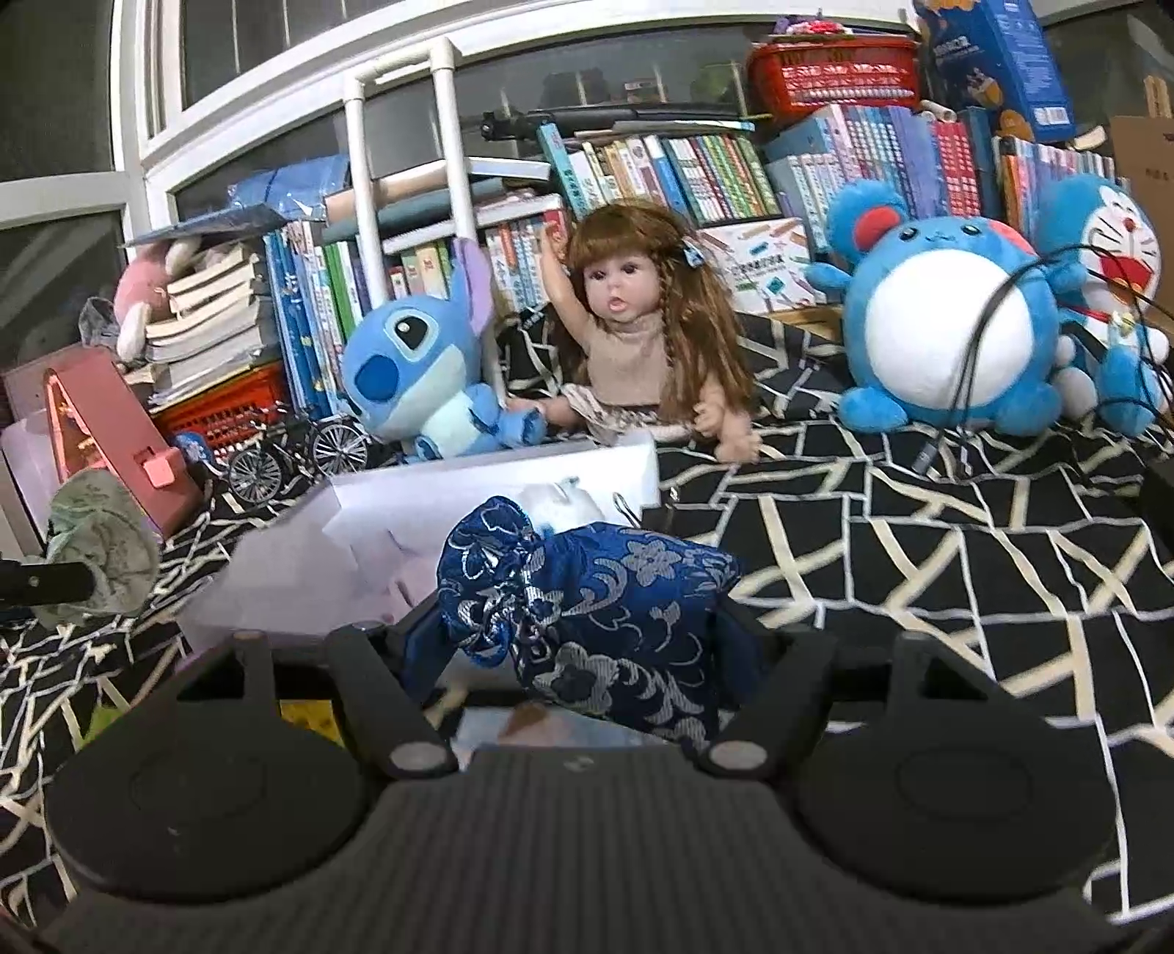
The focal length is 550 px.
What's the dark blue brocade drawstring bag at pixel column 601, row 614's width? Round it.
Approx. 3 in.

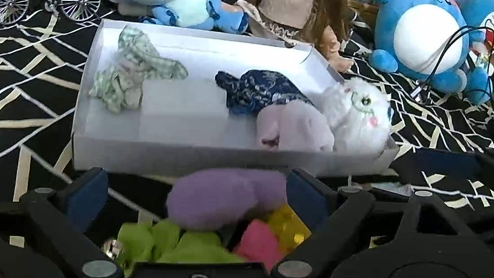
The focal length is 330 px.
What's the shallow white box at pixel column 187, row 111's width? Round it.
Approx. 3 in.

